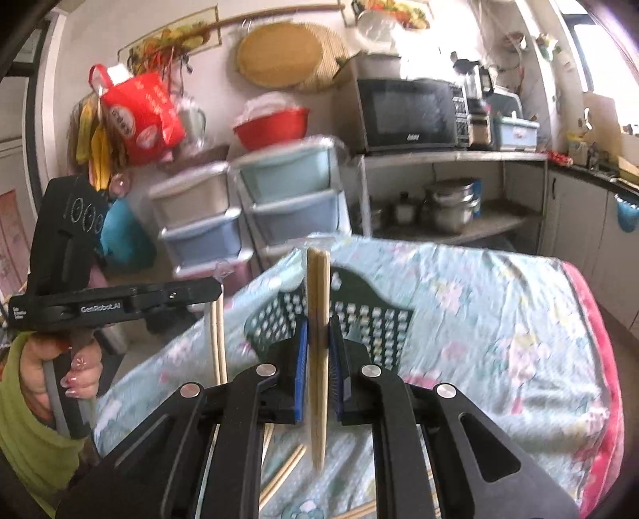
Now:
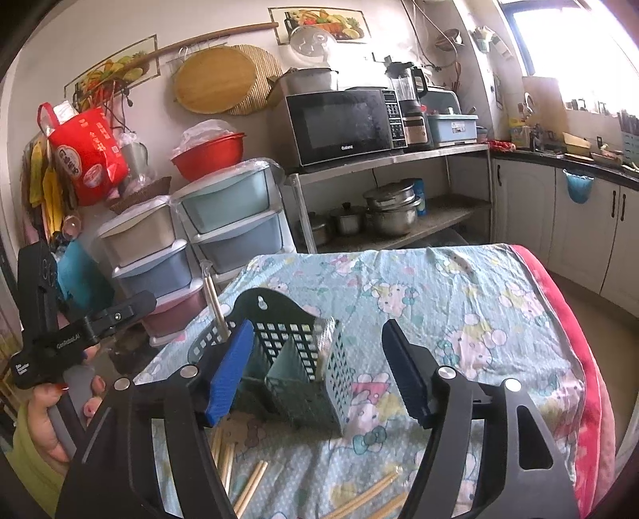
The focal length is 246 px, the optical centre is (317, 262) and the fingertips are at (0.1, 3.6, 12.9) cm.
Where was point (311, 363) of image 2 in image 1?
[371, 350]
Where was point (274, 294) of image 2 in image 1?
[350, 275]
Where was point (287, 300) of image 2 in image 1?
[363, 282]
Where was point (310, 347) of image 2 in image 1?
[375, 333]
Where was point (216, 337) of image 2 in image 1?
[275, 310]
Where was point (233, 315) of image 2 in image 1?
[300, 290]
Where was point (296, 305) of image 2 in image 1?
[371, 289]
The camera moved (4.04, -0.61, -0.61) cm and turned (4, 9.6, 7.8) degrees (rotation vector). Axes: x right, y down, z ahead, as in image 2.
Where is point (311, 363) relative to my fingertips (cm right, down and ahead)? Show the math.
In image 1: (371, 350)
Lens distortion: too large to triangulate
Depth by eye ≈ 28.2 cm
Right of the camera ≈ -0.7 cm
Down from the camera ≈ 12.2 cm
Offset = (right, down, depth) - fingertips = (-0.7, 12.2, 28.2) - (0.1, 3.6, 12.9) = (-0.8, 8.6, 15.3) cm
Between the fingers? no
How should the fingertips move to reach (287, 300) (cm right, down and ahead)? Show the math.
In image 1: (363, 282)
Lens distortion: small
With the camera's turn undone = (363, 282) rotated by (-4, -9.6, -7.8) degrees = (325, 295)
Parallax in x = 325 - 287 = 38 px
Pixels from centre = 325 - 317 = 8 px
Depth = (focal length · move right - pixels from centre · move ahead) / parallax = (246 · 4.04 - 8 · (-0.61)) / 38 = (993.84 - (-4.88)) / 38 = 998.72 / 38 = 26.3 cm
Right of the camera = (x - centre x) · depth / focal length = (287 - 317) · 26.3 / 246 = -3.2 cm
Down from the camera = (y - centre y) · depth / focal length = (300 - 262) · 26.3 / 246 = 4.1 cm
Offset = (right, down, depth) - fingertips = (-3.2, 4.1, 26.3) - (0.1, 3.6, 12.9) = (-3.3, 0.5, 13.4) cm
Between the fingers? no
